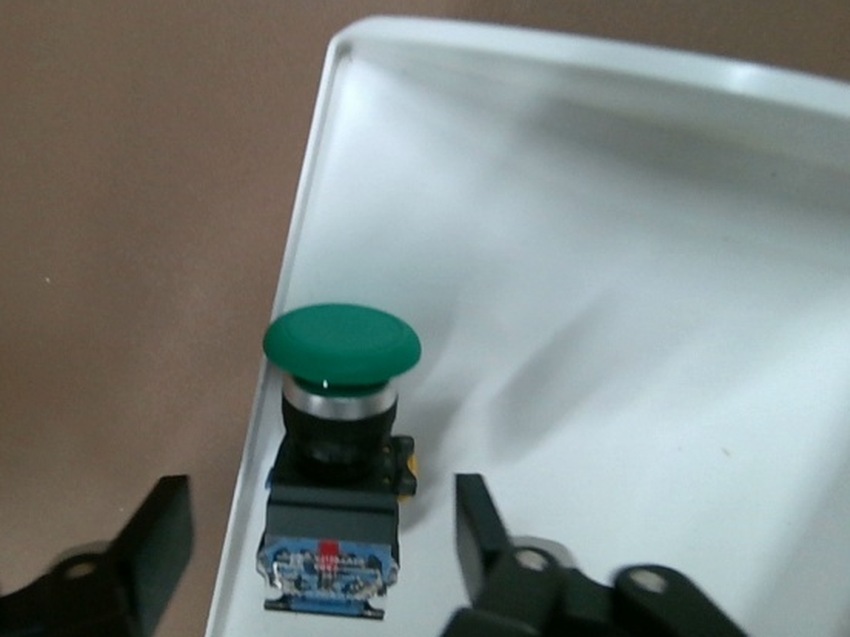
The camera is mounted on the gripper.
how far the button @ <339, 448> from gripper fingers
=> Around 3.0cm, I'd say.
